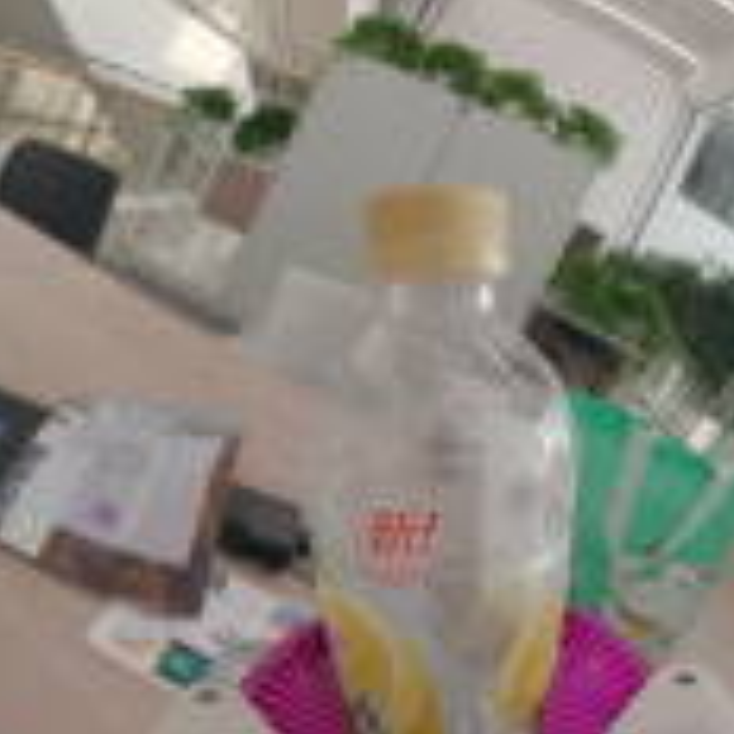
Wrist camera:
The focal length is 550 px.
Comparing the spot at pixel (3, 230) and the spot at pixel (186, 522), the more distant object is the spot at pixel (3, 230).
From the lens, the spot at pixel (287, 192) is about 294.5 cm away.
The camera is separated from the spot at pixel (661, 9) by 580.1 cm.
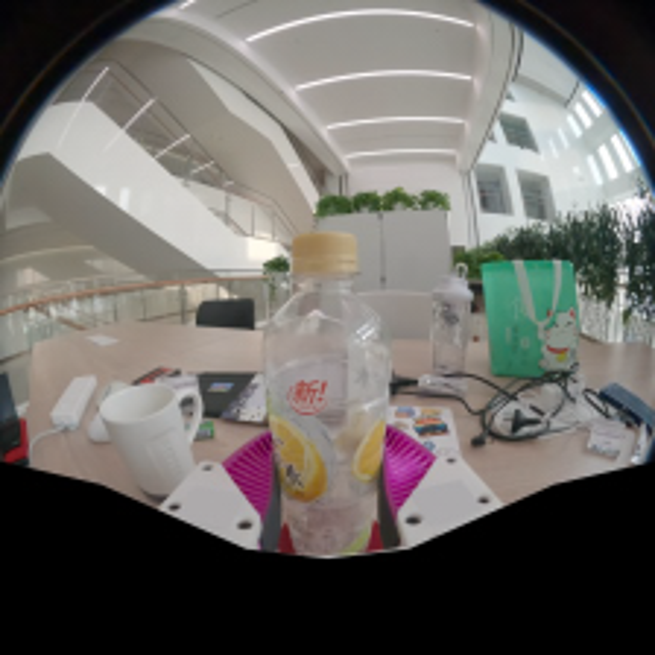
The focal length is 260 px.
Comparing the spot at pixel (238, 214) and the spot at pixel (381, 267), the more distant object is the spot at pixel (238, 214).
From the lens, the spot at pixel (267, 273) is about 345.0 cm away.
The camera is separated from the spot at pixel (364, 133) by 601.4 cm.
